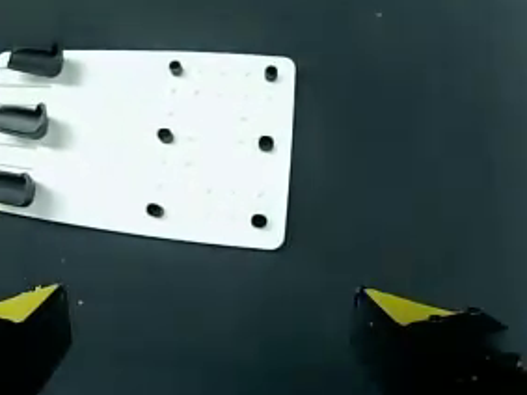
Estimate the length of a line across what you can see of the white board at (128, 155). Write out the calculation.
True span ≈ 15.6 cm
Edge pixels: (123, 231), (136, 52)
Span in the image = √((136 − 123)² + (231 − 52)²) = 179 px
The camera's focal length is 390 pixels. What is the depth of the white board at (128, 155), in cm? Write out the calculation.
Depth = focal length × true span / span in the image = 390 × 15.6 / 179 = 34.0 cm
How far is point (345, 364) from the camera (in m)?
0.264
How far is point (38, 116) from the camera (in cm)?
30.1
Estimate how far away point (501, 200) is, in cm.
27.9
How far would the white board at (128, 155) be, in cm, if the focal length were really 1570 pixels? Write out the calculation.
Depth = focal length × true span / span in the image = 1570 × 15.6 / 179 = 136.8 cm
